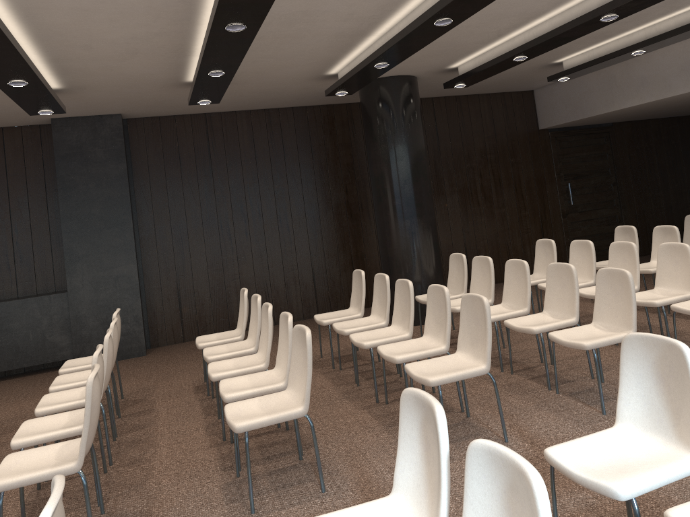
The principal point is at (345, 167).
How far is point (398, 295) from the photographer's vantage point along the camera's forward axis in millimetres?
5307

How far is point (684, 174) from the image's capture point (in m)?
11.1

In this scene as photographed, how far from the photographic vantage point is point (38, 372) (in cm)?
738

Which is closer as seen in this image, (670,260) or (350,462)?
(350,462)

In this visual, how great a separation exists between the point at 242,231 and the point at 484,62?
409cm

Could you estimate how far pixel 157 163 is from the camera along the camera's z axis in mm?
8212

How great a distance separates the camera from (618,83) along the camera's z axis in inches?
332

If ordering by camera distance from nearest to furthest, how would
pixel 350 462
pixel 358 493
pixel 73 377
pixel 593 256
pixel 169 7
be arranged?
1. pixel 358 493
2. pixel 350 462
3. pixel 169 7
4. pixel 73 377
5. pixel 593 256

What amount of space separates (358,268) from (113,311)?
3.49m

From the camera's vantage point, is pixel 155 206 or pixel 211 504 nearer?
pixel 211 504

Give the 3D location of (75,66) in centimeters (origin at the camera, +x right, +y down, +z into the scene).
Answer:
(-243, -91, 533)

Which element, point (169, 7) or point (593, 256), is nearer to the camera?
point (169, 7)

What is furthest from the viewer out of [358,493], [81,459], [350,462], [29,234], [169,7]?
[29,234]

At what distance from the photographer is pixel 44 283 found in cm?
765

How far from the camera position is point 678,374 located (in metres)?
2.46

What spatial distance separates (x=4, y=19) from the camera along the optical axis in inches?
158

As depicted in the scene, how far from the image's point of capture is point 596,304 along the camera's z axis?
14.9ft

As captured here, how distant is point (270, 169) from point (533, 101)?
4767mm

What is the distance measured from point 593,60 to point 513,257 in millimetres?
3809

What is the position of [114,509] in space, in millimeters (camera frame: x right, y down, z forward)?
(-1367, 2031, 3498)

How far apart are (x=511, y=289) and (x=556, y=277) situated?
647 mm

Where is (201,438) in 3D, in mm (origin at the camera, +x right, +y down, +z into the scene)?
(-1082, 2052, 4464)

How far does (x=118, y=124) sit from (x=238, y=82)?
2.02 m
